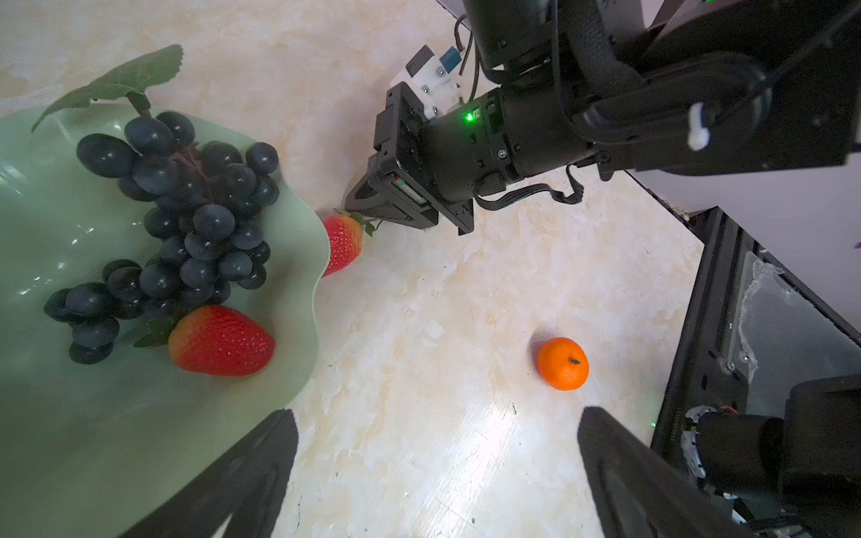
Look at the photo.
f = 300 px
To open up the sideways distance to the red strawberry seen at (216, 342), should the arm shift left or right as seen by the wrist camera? right
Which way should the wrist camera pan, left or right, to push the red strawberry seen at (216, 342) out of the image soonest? right
